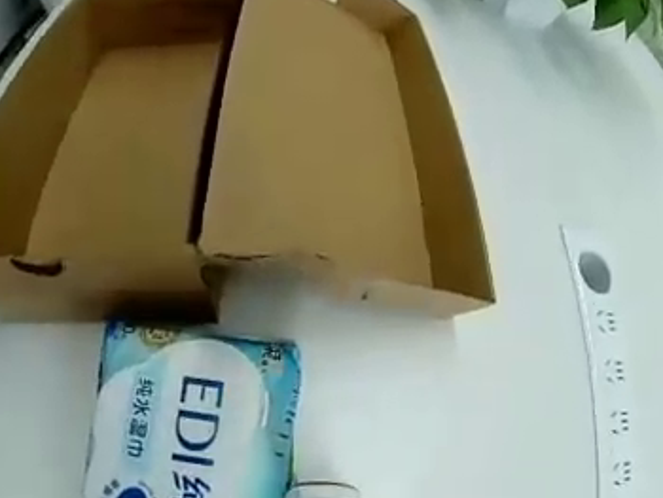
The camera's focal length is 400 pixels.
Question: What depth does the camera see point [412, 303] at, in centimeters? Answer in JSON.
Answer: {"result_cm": 20.9}

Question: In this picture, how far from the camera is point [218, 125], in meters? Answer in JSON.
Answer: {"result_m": 0.178}

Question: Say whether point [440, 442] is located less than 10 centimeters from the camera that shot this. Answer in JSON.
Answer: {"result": false}

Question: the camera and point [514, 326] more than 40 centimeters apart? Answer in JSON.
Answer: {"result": false}

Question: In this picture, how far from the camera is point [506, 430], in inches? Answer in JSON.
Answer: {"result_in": 8.8}

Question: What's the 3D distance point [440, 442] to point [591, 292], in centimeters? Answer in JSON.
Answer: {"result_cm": 19.1}

